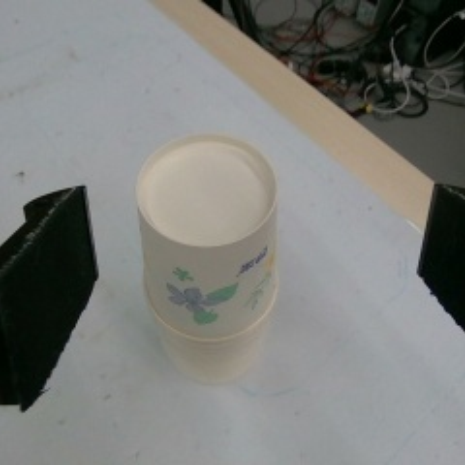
How far should the jaws open to grab the top cup? Give it in centimeters. Probably around 5.1 centimeters.
